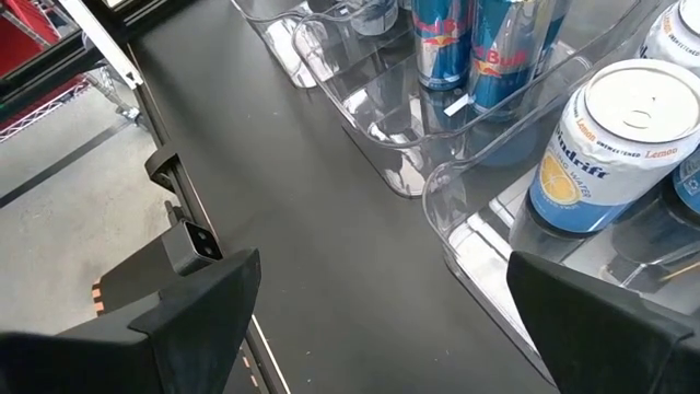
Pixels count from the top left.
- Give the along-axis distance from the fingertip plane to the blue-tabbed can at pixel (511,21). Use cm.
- 17.3cm.
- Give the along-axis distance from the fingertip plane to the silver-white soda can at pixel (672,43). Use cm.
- 12.9cm.
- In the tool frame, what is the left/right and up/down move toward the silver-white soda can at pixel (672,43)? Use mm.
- Right: 176mm, up: 68mm.
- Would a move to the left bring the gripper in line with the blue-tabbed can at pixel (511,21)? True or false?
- False.
